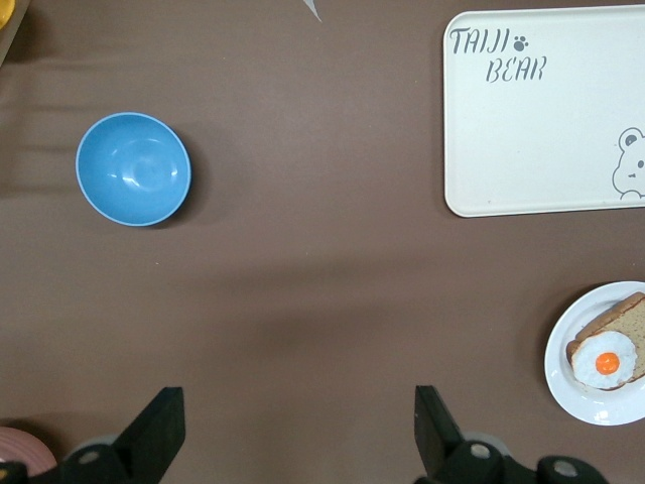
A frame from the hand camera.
(1) If you stretched a string from point (186, 42) straight to point (299, 61), how long would it be? Measure in centimetres.
Solution: 14.4
(2) Between point (299, 61) and point (375, 427), which is nearer the lens?
Solution: point (299, 61)
(3) Kindly provide the distance between point (112, 414) and point (565, 44). Measure in centimetres.
Solution: 81.2
(4) Along the viewing direction, how far away is point (186, 42)? Measure in centimetres.
Solution: 49.1
(5) Can you tell how far point (301, 28) is from the camera? Measure in centimetres.
Solution: 49.6
